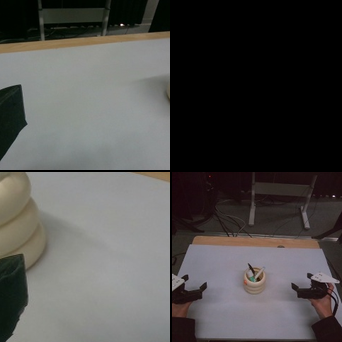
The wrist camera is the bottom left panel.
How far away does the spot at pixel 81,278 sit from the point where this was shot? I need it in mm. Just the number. 241
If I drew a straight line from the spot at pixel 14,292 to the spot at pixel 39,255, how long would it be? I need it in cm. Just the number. 18
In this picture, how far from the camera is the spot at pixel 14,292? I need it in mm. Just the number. 78
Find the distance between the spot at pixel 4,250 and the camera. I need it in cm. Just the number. 22
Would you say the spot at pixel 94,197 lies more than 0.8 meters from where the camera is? No
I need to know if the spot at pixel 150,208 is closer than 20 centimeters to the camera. No
